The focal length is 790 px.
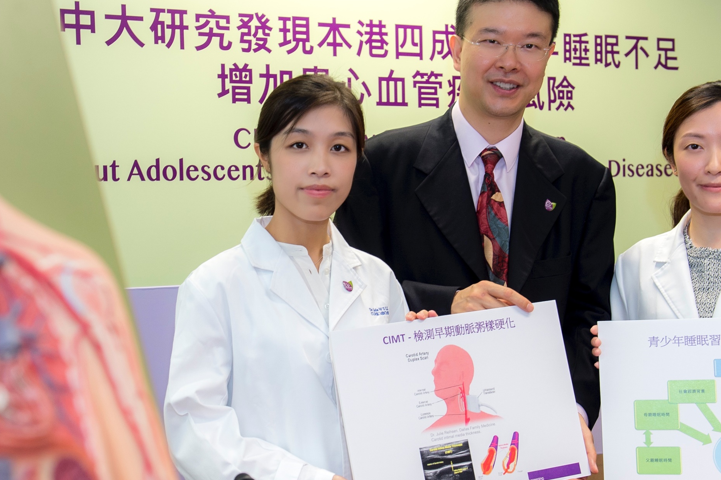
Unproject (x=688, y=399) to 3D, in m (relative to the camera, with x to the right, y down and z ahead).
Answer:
(0.69, 0.34, 1.71)

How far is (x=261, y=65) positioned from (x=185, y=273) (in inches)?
28.0

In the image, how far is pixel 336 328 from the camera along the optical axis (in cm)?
158

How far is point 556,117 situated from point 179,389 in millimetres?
2023

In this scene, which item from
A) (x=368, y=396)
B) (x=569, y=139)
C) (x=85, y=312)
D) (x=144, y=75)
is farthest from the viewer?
(x=569, y=139)

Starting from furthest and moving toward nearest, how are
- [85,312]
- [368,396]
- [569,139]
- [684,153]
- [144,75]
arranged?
[569,139] > [144,75] > [684,153] > [368,396] > [85,312]

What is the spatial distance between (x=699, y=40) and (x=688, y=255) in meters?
1.63

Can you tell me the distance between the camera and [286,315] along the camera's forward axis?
1547 millimetres

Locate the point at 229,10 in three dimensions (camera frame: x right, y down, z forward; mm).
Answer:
(-413, -724, 2486)

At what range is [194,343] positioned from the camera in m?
1.46

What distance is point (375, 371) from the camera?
1512mm

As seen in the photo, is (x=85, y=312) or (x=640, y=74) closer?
(x=85, y=312)

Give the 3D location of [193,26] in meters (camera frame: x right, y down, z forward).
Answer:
(-0.52, -0.66, 2.44)

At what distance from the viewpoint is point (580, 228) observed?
200 centimetres

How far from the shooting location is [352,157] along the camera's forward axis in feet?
5.26

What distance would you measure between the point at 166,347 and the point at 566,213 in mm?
1206

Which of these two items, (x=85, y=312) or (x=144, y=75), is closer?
(x=85, y=312)

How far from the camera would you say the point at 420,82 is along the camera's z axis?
279 centimetres

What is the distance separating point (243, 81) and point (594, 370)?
1371 millimetres

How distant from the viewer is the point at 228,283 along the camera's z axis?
1.52 metres

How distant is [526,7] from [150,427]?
4.47 ft

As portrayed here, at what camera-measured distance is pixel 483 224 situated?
76.0 inches

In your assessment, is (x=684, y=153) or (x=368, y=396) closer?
(x=368, y=396)
